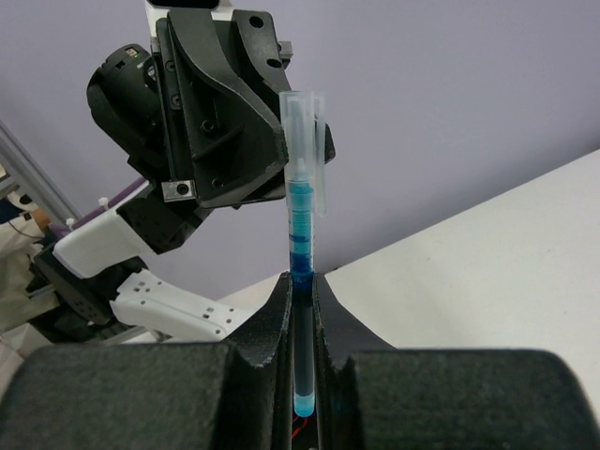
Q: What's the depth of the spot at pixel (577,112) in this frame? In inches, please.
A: That's 28.7 inches.
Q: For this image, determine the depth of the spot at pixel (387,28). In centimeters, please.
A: Around 58.5 centimeters.
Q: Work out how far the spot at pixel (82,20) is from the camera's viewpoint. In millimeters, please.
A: Roughly 505 millimeters from the viewpoint.
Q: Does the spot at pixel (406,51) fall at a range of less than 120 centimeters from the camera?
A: Yes.
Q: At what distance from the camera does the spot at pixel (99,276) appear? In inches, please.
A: The spot at pixel (99,276) sits about 18.0 inches away.
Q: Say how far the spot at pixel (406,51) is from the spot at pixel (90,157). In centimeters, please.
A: I'd say 54.5 centimeters.
